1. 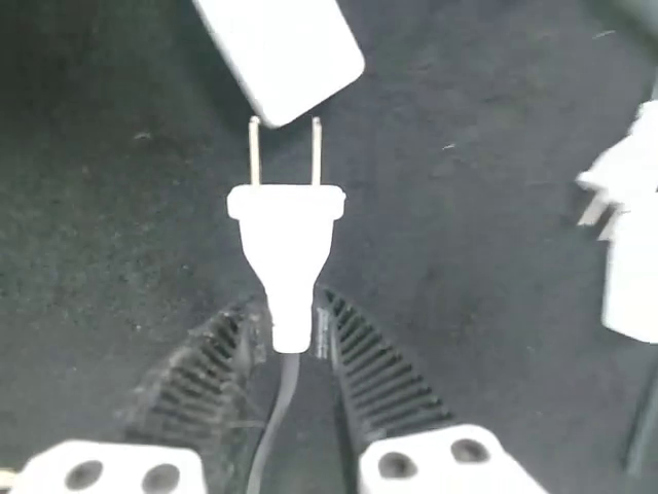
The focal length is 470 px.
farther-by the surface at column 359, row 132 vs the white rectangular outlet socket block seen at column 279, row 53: 2.8 cm
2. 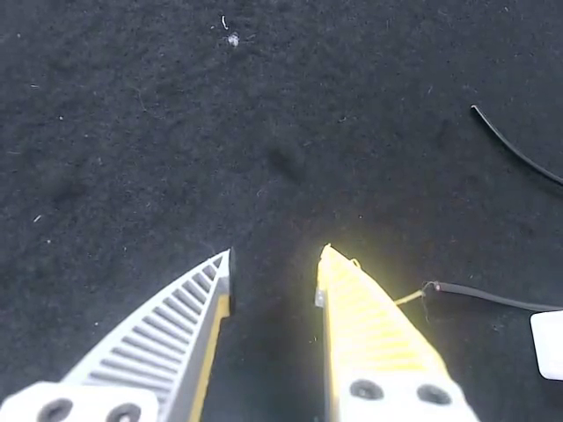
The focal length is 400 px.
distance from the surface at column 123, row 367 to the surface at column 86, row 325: 8.0 cm
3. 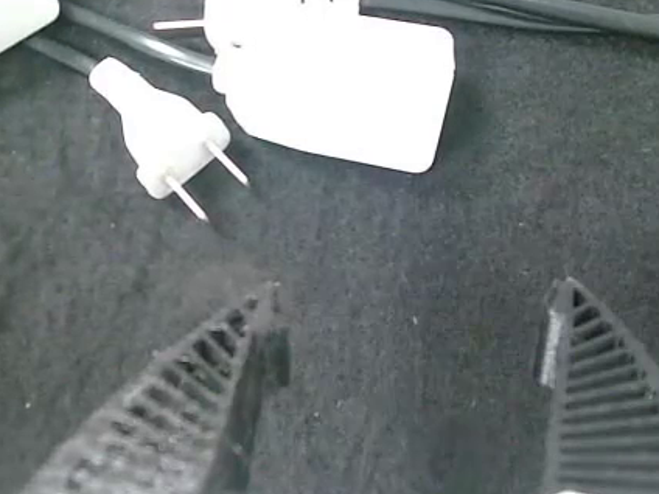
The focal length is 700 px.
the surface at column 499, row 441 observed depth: 15.5 cm
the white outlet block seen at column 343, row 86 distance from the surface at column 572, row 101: 5.7 cm
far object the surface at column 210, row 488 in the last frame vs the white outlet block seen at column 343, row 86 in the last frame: the white outlet block seen at column 343, row 86 in the last frame
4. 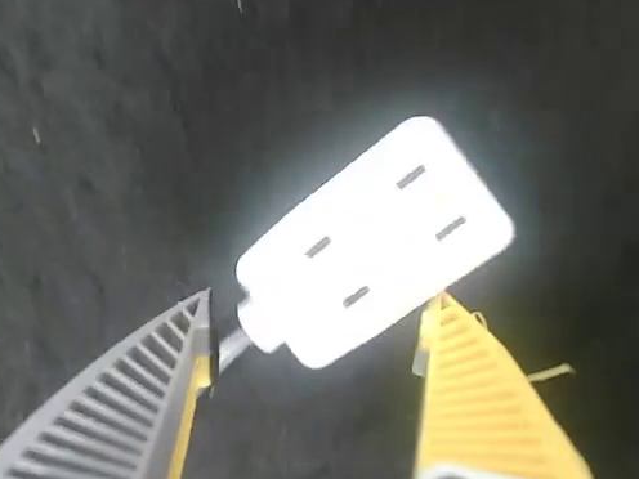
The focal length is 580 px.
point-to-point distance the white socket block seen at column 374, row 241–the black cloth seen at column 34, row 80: 8.4 cm
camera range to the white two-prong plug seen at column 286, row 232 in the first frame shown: 11.2 cm
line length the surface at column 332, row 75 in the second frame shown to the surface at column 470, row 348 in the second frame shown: 14.9 cm
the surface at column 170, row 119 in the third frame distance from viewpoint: 17.4 cm
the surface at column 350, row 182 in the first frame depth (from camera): 15.9 cm
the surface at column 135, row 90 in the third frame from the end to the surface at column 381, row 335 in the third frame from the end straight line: 15.4 cm
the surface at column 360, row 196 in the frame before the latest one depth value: 17.2 cm
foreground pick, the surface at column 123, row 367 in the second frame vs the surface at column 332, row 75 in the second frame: the surface at column 123, row 367 in the second frame
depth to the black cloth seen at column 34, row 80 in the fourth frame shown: 12.7 cm
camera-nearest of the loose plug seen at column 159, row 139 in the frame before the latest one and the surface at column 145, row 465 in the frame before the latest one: the surface at column 145, row 465 in the frame before the latest one
